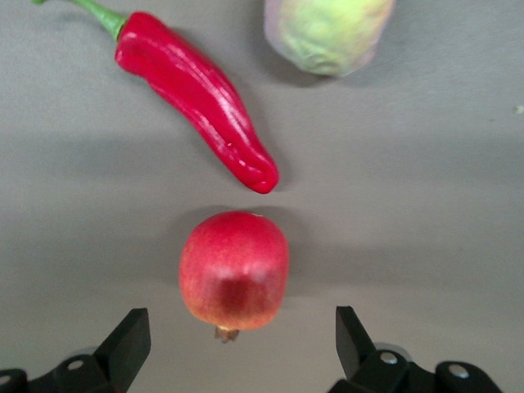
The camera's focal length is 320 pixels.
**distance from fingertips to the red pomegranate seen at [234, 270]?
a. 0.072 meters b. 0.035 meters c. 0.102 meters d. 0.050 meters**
b. 0.035 meters

